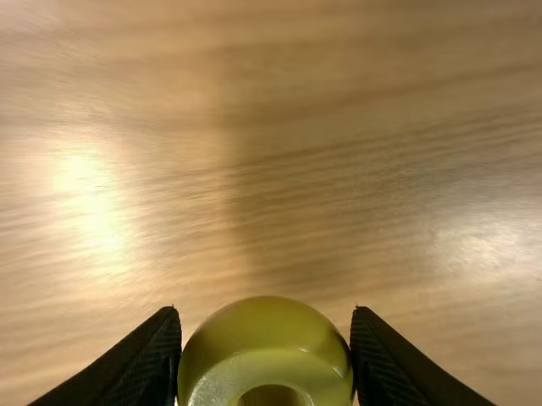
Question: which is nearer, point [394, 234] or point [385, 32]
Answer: point [385, 32]

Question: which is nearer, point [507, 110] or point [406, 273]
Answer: point [507, 110]

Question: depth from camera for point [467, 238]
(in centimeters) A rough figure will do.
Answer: 14 cm

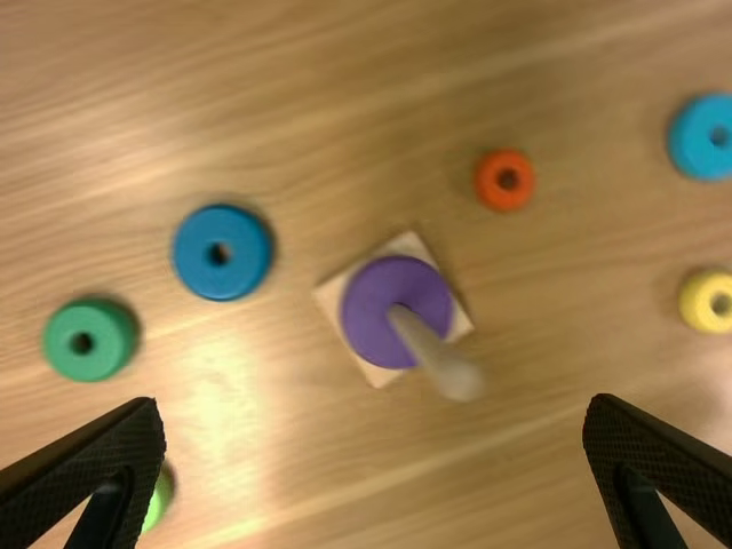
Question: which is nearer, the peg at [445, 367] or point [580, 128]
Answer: the peg at [445, 367]

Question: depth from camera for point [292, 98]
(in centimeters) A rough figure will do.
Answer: 32 cm

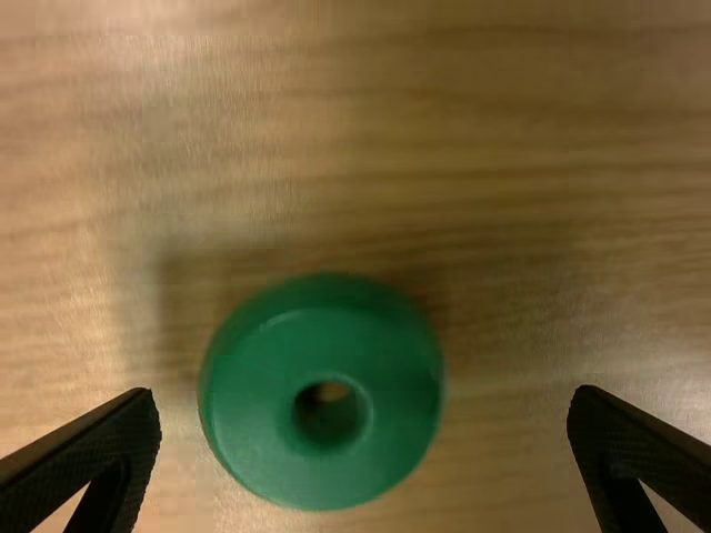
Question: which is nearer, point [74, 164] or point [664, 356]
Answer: point [74, 164]

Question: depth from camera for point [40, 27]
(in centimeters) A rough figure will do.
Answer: 9 cm

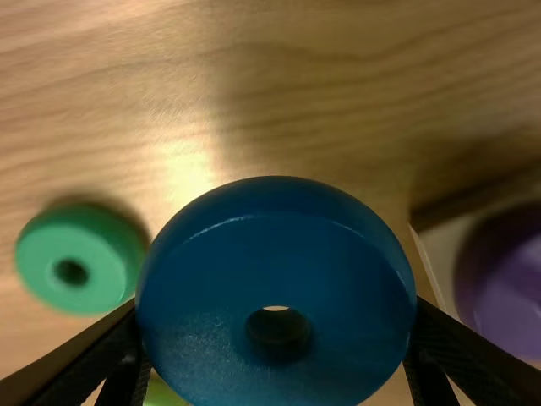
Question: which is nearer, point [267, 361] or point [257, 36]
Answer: point [267, 361]

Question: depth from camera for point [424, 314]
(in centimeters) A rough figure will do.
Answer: 7 cm

